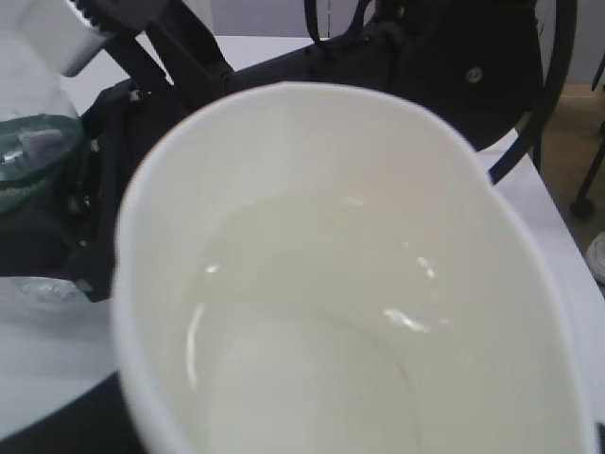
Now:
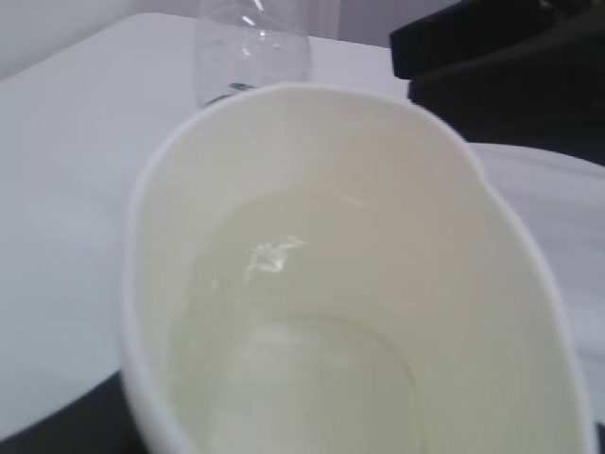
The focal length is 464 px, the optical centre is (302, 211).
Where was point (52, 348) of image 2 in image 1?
out of view
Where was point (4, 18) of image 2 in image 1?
out of view
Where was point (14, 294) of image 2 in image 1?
out of view
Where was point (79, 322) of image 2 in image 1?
out of view
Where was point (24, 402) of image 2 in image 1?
out of view
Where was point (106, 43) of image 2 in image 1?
out of view
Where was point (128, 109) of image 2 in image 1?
out of view
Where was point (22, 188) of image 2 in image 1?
out of view
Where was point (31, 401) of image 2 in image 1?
out of view
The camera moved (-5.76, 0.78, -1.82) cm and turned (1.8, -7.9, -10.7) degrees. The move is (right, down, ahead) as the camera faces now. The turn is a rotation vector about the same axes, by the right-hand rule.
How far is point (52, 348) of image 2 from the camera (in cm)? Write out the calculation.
Same point in image 1: out of view, so can't triangulate
Depth by eye ~ 21.9 cm
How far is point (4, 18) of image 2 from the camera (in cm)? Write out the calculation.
Same point in image 1: out of view, so can't triangulate
Depth by eye ~ 41.9 cm
